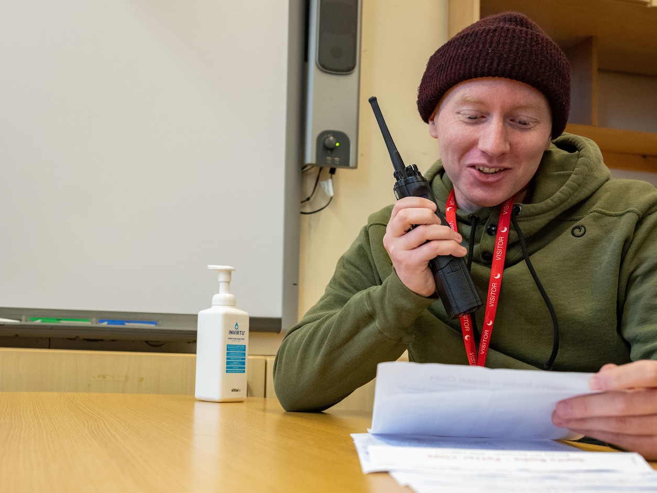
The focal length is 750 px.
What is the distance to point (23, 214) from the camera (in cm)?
189

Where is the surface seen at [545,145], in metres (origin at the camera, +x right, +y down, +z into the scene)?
(0.33, -0.15, 1.17)

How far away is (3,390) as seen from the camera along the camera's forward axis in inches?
60.9

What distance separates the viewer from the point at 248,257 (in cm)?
207

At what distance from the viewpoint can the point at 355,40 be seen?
2.16 metres

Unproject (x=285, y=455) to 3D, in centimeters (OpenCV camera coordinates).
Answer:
(-4, 18, 66)

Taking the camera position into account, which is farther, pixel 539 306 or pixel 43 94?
pixel 43 94

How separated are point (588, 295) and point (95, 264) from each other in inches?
50.6

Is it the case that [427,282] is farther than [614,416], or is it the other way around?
[427,282]

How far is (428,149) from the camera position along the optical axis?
233cm

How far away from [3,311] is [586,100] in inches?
74.2

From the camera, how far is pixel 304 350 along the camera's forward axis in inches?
43.2

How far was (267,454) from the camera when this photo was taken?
66 cm

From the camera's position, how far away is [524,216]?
114 cm

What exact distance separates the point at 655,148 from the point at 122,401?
2129 millimetres

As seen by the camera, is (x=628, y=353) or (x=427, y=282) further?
(x=628, y=353)

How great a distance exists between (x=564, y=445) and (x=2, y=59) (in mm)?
1720

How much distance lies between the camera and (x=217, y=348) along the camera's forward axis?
3.84 feet

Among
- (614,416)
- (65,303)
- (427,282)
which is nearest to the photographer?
(614,416)

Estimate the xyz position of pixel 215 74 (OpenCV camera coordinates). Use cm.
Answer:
(-32, -48, 208)

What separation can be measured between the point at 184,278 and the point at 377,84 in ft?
2.74

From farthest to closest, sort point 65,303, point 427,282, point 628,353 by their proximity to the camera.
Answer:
point 65,303 → point 628,353 → point 427,282

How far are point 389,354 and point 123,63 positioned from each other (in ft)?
4.31
